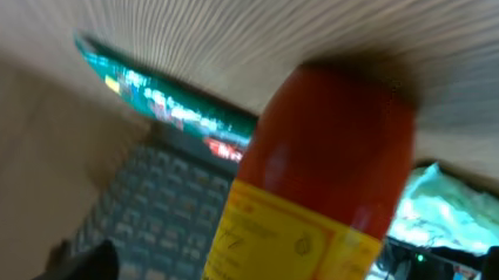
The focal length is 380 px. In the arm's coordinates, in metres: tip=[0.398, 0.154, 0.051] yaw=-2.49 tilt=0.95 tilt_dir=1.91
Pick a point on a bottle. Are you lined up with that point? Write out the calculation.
Bottle: pixel (328, 159)
Spot straight below the gripper: (386, 52)
Offset right in the picture ≈ -0.004 m
Offset up in the picture ≈ -0.016 m
Picture right, in the arm's axes = (cos(yaw), sin(yaw)) = (cos(-2.49), sin(-2.49)) = (-0.795, -0.606)
Picture up, in the arm's axes = (-sin(yaw), cos(yaw)) = (0.606, -0.795)
Move = offset right × picture right + offset up × picture up = -0.004 × (-0.795, -0.606) + (-0.016) × (0.606, -0.795) = (-0.007, 0.015) m
Target = tip + move = (0.398, 0.154) + (-0.007, 0.015) = (0.391, 0.169) m
Length of the move = √((-0.007)² + 0.015²) = 0.017 m
Lined up (within 0.02 m)? 0.017 < 0.02, so yes
